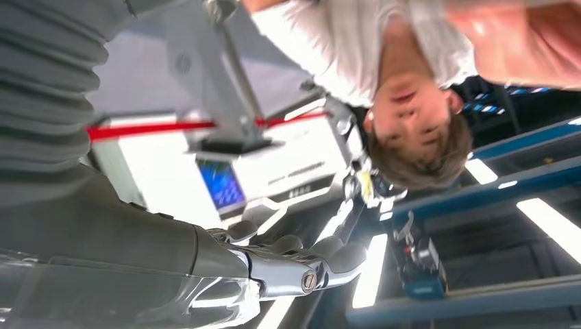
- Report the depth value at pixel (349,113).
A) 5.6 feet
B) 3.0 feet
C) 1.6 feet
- A) 5.6 feet
